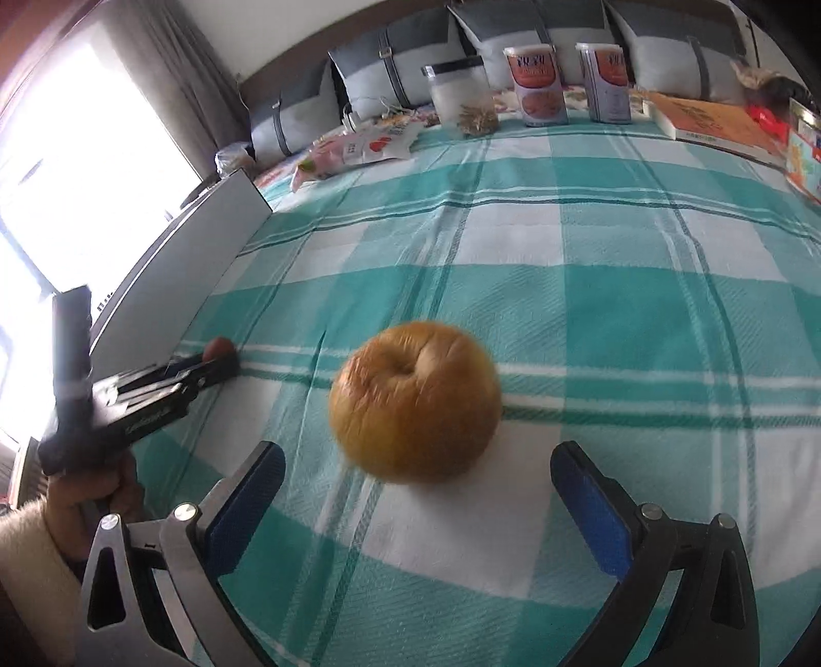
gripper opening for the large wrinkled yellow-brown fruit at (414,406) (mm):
61
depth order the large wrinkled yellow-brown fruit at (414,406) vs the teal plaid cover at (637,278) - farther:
teal plaid cover
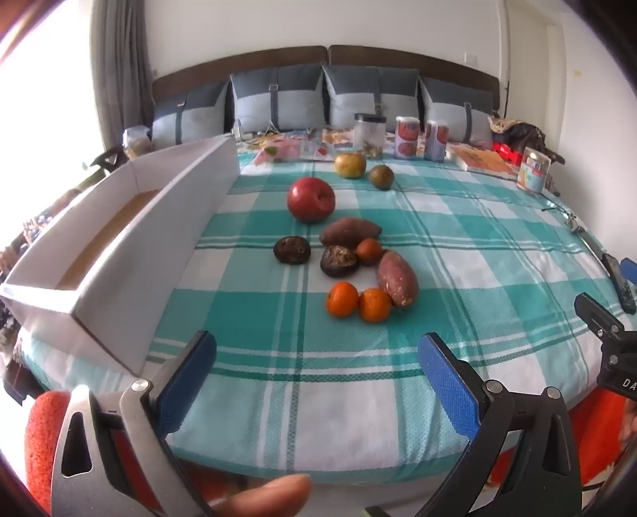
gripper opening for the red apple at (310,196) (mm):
68
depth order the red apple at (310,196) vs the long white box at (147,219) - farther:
red apple
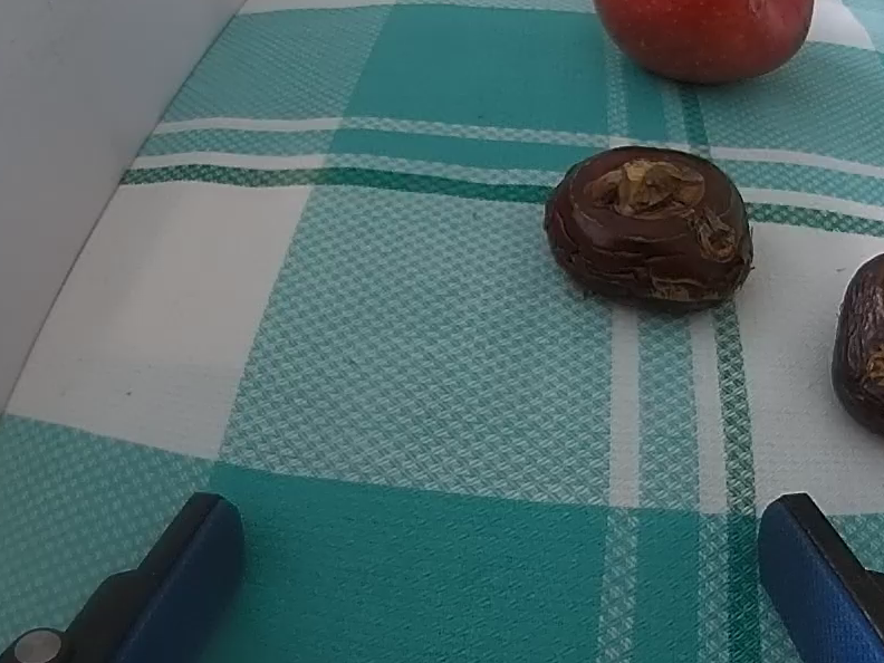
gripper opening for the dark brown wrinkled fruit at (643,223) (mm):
43
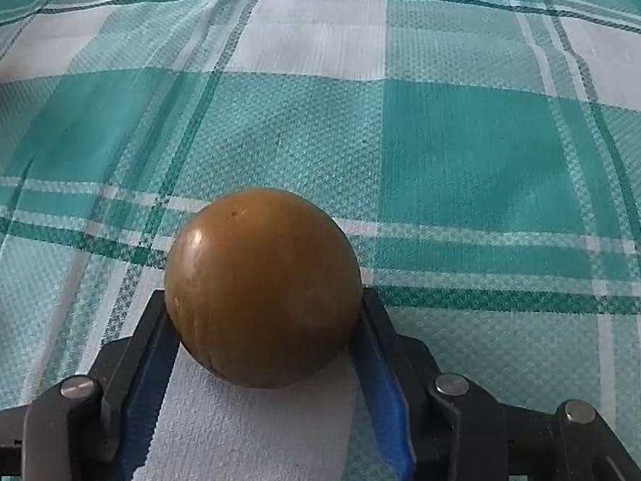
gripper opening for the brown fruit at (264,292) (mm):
43
